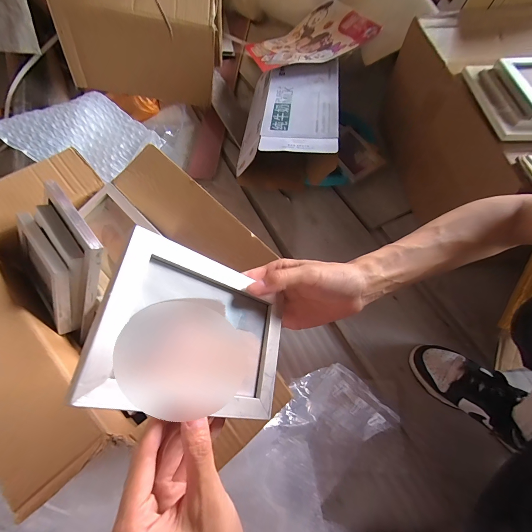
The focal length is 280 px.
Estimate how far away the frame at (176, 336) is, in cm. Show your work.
Opposite edges: (87, 335), (280, 335)
True size ≈ 14.8 cm
Size in the image = 280 − 87 = 193 px
Depth = focal length × true size / size in the image = 280 × 14.8 / 193 = 21.5 cm
